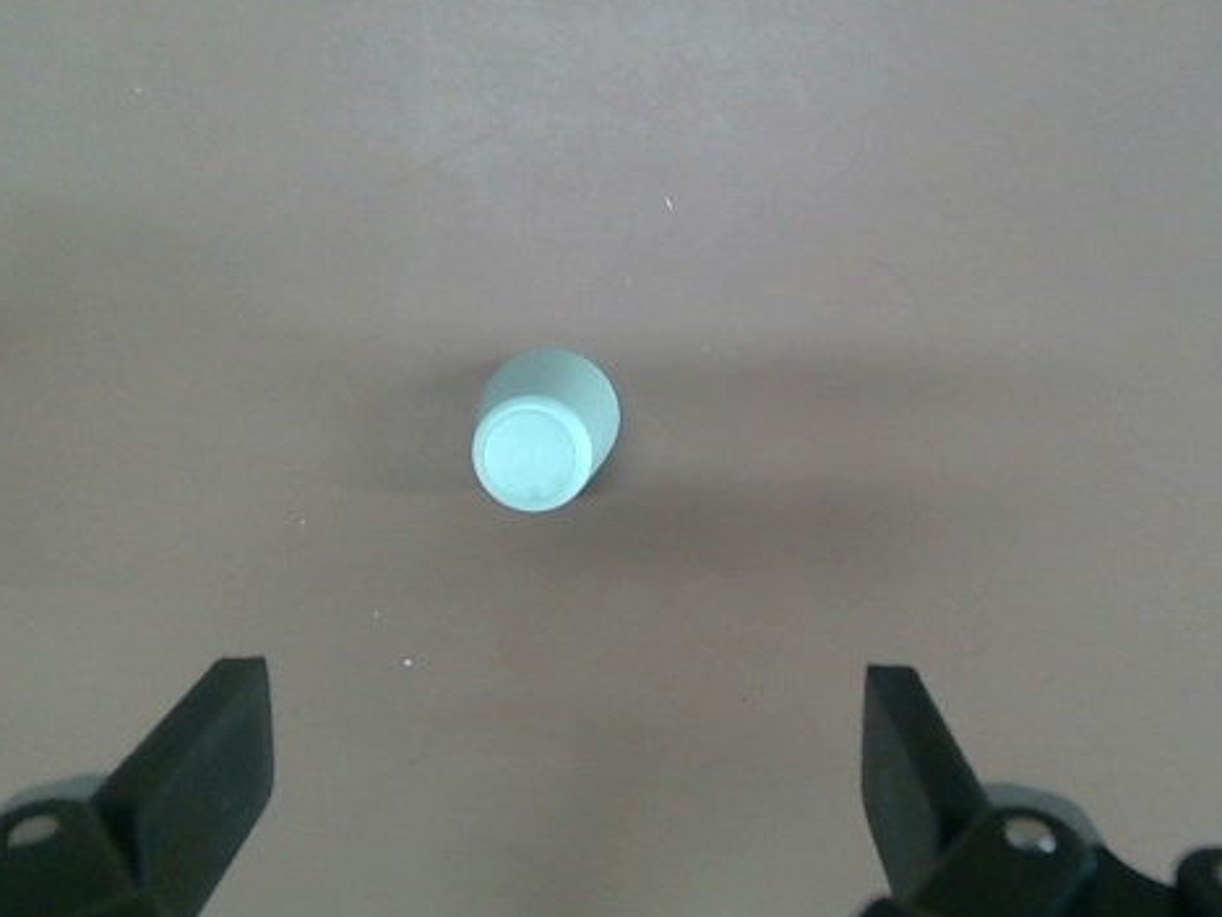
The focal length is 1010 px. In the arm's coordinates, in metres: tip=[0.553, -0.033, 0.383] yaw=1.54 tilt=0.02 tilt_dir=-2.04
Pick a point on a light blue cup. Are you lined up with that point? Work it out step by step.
Light blue cup: pixel (548, 420)
Where the gripper would land: (633, 356)
Gap right in the image ≈ -0.037 m
Gap up in the image ≈ -0.018 m
Image right, in the arm's axes = (cos(yaw), sin(yaw)) = (cos(1.54), sin(1.54)) = (0.031, 1.000)
Image up, in the arm's axes = (-sin(yaw), cos(yaw)) = (-1.000, 0.031)
Move = gap right * image right + gap up * image up = -0.037 * (0.031, 1.000) + (-0.018) * (-1.000, 0.031) = (0.017, -0.038) m
Goal = tip + move = (0.553, -0.033) + (0.017, -0.038) = (0.570, -0.071) m
Length of the move = sqrt(0.017^2 + (-0.038)^2) = 0.042 m
Lined up (within 0.02 m)? 0.042 >= 0.02, so no
